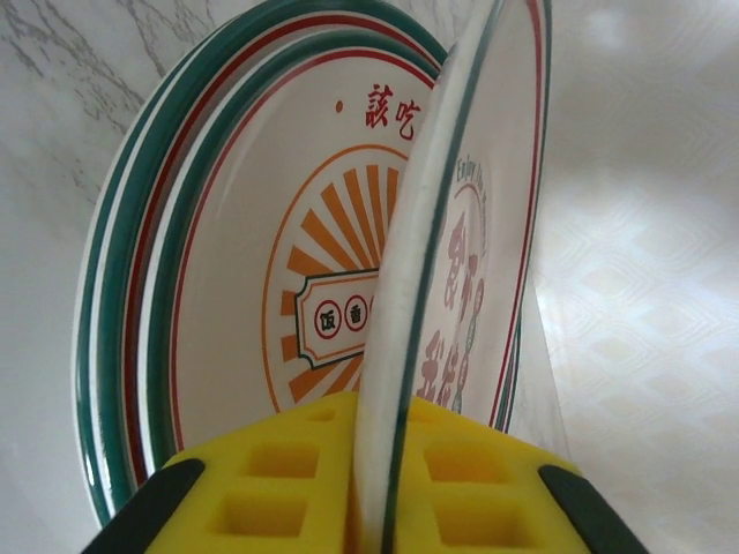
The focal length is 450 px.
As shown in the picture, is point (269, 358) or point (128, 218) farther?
point (269, 358)

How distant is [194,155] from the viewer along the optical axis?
0.295 ft

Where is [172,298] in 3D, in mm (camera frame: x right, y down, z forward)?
(-39, 5, 89)

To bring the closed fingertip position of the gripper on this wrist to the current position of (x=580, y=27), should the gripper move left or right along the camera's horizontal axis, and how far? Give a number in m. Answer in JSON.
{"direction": "right", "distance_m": 0.115}

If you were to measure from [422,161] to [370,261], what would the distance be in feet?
0.268

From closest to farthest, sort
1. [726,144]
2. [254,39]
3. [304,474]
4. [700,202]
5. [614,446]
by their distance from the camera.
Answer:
[304,474] < [254,39] < [726,144] < [700,202] < [614,446]

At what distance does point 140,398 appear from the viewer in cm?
8.5

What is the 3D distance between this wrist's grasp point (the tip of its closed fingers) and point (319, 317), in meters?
0.041

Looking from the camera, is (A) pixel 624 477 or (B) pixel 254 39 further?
(A) pixel 624 477

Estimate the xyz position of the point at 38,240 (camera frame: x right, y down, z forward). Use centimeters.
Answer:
(-6.6, -0.7, 9.0)

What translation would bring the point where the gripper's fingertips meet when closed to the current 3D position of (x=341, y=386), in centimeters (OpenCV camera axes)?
(-0.9, 0.4, 4.3)

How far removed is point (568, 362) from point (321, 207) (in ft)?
1.059

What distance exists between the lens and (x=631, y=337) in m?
0.333

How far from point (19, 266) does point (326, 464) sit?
0.238 ft

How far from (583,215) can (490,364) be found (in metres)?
0.162

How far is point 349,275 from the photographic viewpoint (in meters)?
0.139

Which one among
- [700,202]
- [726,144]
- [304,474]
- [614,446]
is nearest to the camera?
[304,474]

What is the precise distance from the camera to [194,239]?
9.3 cm

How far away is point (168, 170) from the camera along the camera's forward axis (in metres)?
0.086

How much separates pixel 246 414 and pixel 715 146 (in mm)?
276

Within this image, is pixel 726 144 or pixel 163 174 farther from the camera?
pixel 726 144

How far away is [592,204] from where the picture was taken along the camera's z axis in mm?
294

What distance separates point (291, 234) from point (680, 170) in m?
0.248

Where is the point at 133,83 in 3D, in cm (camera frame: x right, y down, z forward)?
(-5.5, -4.5, 10.5)

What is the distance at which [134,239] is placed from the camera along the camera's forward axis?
0.083 m

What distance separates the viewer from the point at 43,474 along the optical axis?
9.0 cm

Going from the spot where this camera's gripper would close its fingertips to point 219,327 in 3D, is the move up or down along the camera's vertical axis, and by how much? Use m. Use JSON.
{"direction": "up", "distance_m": 0.018}
